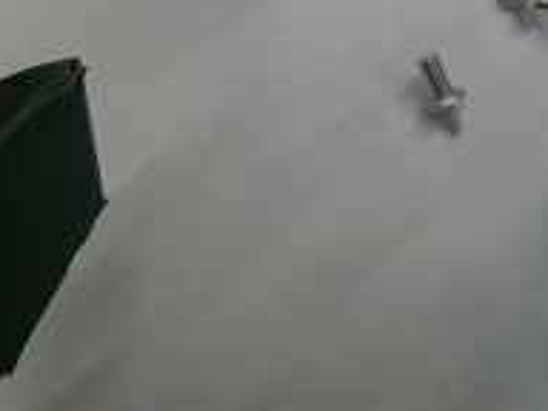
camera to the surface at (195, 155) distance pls 126 millimeters
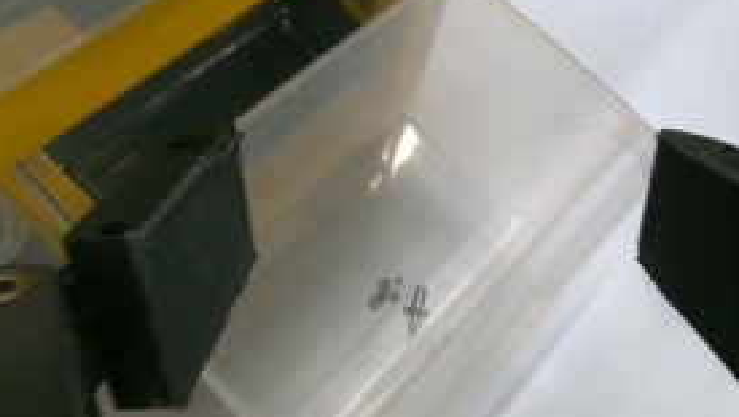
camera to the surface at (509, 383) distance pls 218 millimeters
